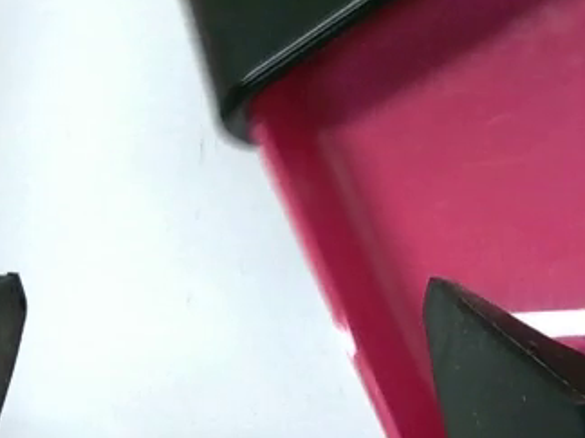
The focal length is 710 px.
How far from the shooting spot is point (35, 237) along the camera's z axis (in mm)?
589

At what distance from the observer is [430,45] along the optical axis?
229mm

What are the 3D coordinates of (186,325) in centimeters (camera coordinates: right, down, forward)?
(-7.2, 7.2, 47.8)

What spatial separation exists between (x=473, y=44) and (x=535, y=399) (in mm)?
158

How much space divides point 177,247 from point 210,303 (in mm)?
50

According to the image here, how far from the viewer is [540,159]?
0.759 feet

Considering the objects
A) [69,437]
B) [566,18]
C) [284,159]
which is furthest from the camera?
[69,437]

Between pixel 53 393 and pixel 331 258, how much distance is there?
1.278 feet

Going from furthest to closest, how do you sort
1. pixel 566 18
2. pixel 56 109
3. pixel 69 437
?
1. pixel 56 109
2. pixel 69 437
3. pixel 566 18

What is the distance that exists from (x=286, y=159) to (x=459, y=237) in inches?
2.55

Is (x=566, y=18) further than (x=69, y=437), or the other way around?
(x=69, y=437)

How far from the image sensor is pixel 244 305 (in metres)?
0.450

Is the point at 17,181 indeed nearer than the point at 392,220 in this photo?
No

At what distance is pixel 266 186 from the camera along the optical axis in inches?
17.73

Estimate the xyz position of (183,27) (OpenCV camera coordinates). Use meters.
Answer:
(-0.080, -0.140, 0.510)

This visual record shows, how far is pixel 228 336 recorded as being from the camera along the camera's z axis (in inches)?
17.90

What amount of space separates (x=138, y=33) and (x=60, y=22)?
0.358ft

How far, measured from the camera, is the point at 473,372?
4.69 inches

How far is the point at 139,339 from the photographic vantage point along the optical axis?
50.3 centimetres

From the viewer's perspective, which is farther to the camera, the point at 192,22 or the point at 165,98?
the point at 165,98

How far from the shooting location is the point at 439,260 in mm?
249

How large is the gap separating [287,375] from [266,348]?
0.88 inches

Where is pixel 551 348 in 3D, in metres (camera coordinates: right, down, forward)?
(0.038, 0.019, 0.106)
